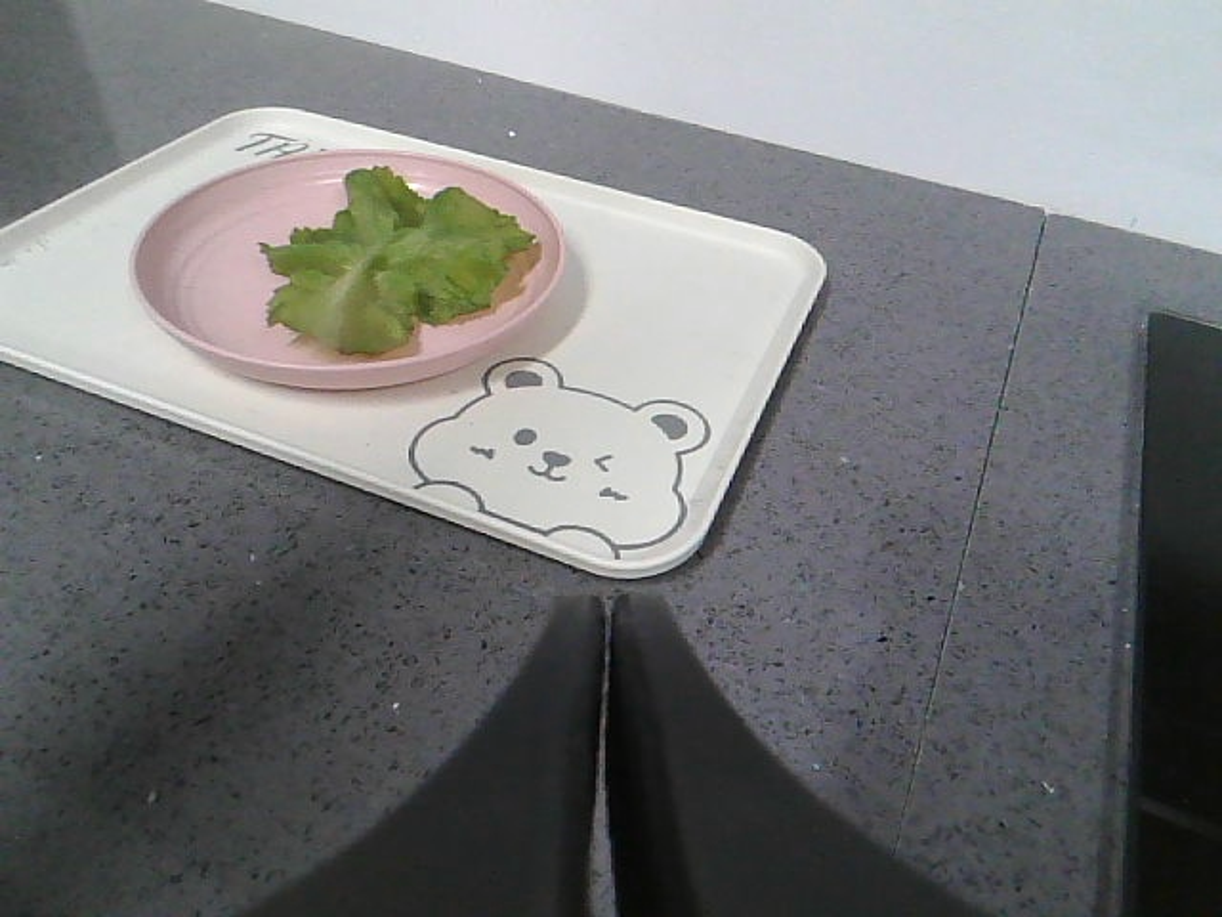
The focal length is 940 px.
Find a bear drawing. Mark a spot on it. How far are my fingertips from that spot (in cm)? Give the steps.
Where the fingertips would meet: at (610, 662), depth ≈ 12.0 cm
Bear drawing: at (579, 467), depth ≈ 38.6 cm
Ahead = object depth - fingertip depth = 38.6 - 12.0 = 26.6 cm
Right of the fingertips ≈ -1.2 cm
Down from the fingertips ≈ -1.4 cm
Total distance = sqrt(ahead^2 + right^2 + down^2) = sqrt(26.6^2 + (-1.2)^2 + (-1.4)^2) = 26.7 cm
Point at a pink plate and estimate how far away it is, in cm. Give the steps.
Position in the image: (205, 277)
Opposite edges: (134, 270), (560, 270)
Span in the image = 560 - 134 = 426 px
Real span ≈ 19.2 cm
Depth = focal length * real span / span in the image = 940 * 19.2 / 426 = 42.4 cm
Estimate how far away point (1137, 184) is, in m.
0.578
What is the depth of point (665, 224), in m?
0.545
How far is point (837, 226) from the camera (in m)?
0.571
